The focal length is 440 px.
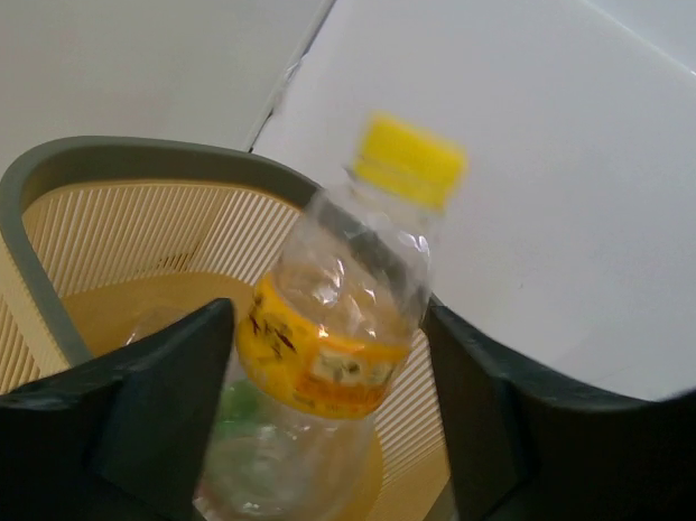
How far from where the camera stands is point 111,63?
1.216 ft

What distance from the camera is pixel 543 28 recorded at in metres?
0.423

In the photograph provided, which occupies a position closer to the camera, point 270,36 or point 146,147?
point 146,147

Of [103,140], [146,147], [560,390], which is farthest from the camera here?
[146,147]

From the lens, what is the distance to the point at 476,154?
47.4 cm

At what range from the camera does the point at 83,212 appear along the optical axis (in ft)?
0.777

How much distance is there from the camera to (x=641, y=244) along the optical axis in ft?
1.375

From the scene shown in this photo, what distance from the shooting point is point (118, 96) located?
0.399m

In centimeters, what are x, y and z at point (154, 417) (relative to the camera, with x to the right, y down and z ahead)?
(-4.1, 3.3, 9.2)

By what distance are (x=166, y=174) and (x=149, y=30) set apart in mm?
186

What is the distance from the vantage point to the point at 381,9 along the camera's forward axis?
49.2 cm

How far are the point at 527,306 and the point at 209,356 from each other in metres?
0.425

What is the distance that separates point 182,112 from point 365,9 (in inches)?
9.34

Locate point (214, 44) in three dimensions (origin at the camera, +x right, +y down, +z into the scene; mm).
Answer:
(-133, -215, 436)

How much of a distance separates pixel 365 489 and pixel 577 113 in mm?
385

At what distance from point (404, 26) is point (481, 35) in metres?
0.087

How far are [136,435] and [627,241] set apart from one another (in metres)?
0.464

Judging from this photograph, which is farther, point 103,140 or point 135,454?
point 103,140

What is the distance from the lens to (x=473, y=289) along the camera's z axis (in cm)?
50.3

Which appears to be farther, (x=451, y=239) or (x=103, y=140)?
(x=451, y=239)

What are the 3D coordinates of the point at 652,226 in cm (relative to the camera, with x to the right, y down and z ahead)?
(28.7, -3.2, 41.2)

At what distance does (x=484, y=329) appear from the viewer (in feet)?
1.660

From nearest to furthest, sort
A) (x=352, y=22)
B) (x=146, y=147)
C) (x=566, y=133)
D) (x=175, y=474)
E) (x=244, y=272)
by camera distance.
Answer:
(x=175, y=474)
(x=146, y=147)
(x=244, y=272)
(x=566, y=133)
(x=352, y=22)
